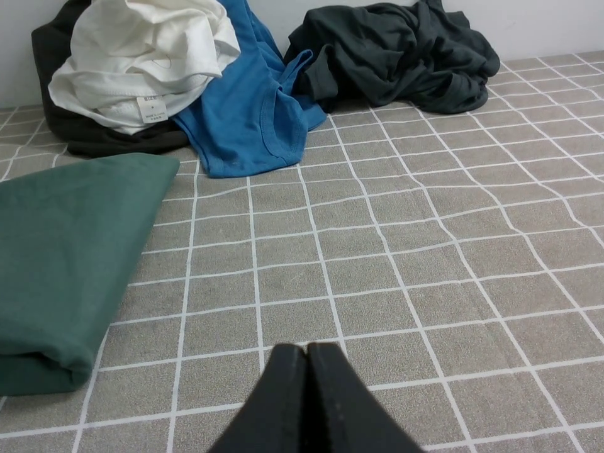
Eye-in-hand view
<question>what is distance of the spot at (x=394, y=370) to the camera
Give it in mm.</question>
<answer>318</answer>
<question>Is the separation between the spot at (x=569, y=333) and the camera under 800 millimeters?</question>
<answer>Yes</answer>
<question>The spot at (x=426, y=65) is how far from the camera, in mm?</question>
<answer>677</answer>
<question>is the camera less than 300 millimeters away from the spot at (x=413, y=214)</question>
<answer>No</answer>
